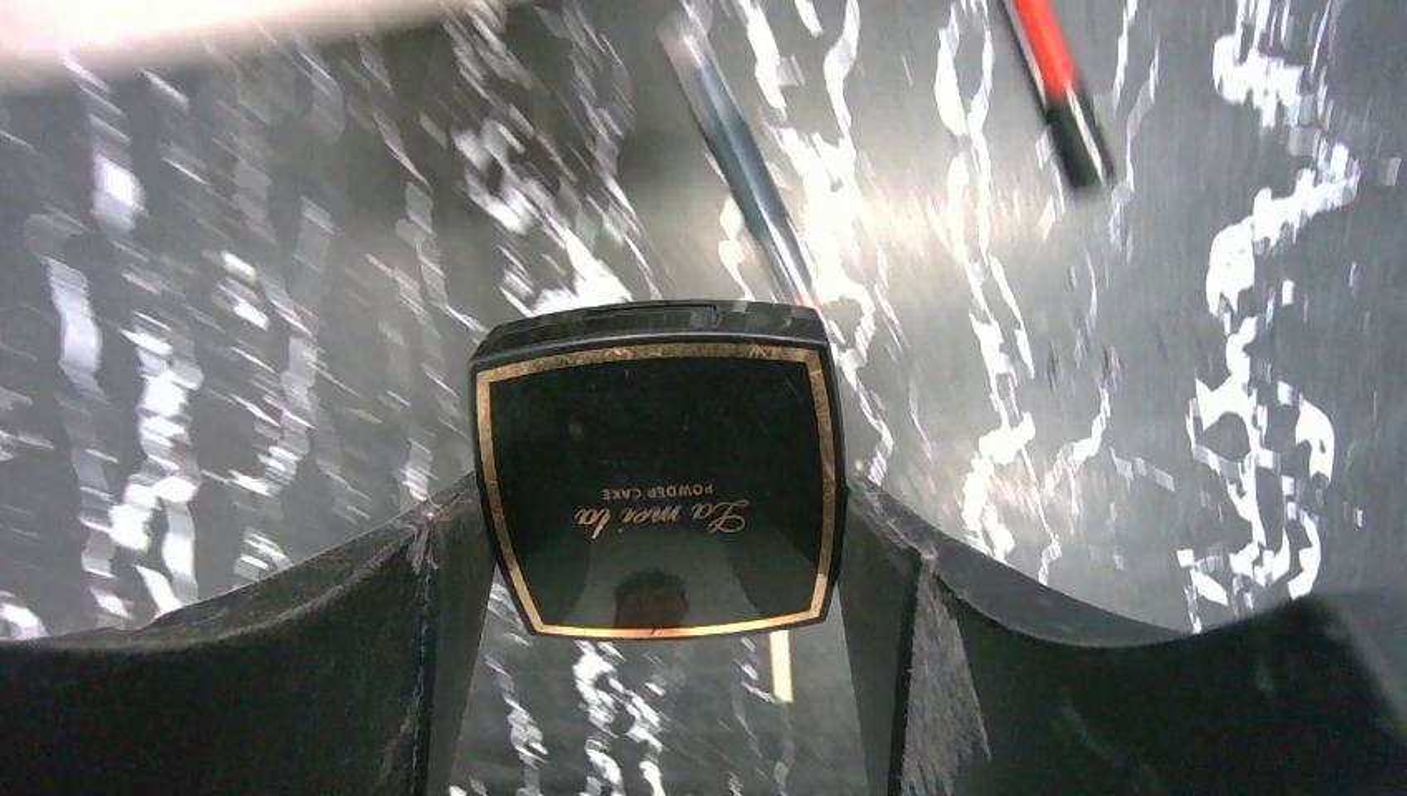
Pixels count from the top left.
Q1. From the camera's view, to catch the red-and-dark pencil located at <1049, 75> before it topples sideways into the black gold-rimmed square compact located at <659, 473>, put the support on its right or left side?
A1. Left.

Q2. Tap the dark pencil located at <742, 158> on its side farthest from the red-and-dark pencil located at <1049, 75>. Does it scoot left or right as the camera sees it?
A2. Right.

Q3. Turn the image upside down: which of the red-and-dark pencil located at <1049, 75> or the black gold-rimmed square compact located at <659, 473> would now appear higher?
A3. The black gold-rimmed square compact.

